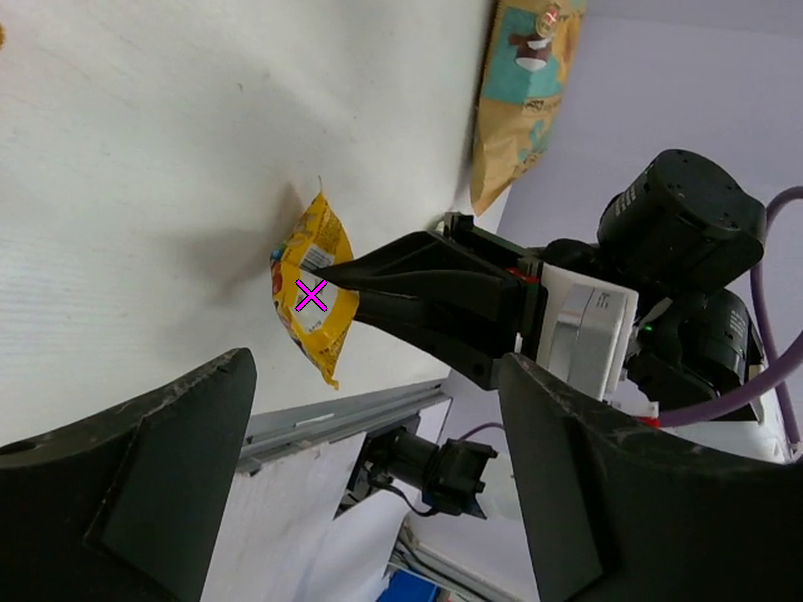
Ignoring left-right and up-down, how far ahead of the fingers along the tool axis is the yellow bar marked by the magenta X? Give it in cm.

8.5 cm

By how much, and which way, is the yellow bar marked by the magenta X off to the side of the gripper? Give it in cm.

3.7 cm left

